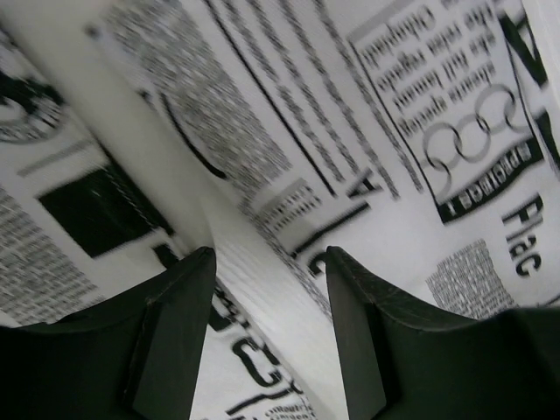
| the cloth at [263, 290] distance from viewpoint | 16.0 cm |
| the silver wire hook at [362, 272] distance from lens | not in view |
